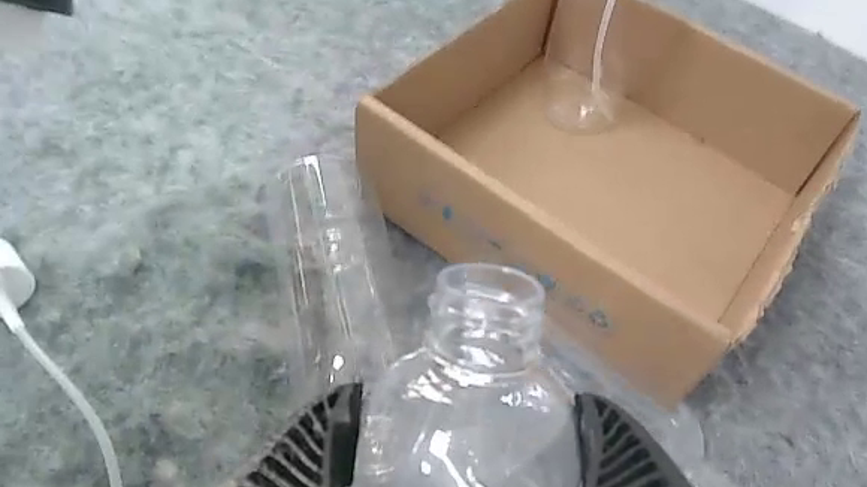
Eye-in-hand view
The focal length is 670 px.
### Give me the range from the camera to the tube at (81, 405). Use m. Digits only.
0.242

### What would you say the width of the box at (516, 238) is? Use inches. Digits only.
7.6

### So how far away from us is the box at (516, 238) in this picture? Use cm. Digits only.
28.3

